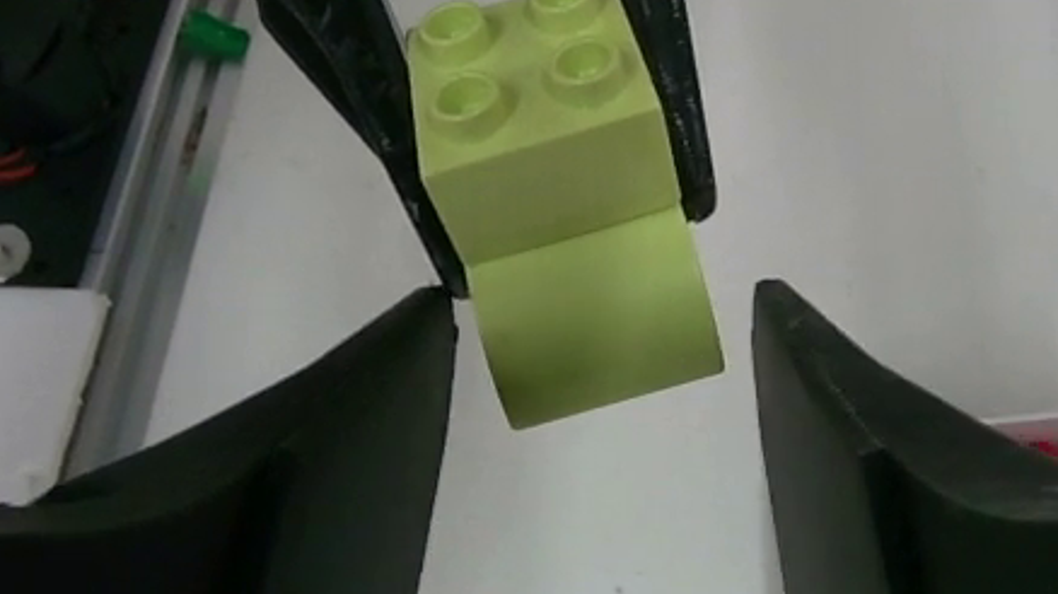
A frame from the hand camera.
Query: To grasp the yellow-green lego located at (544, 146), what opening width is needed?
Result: 3.1 centimeters.
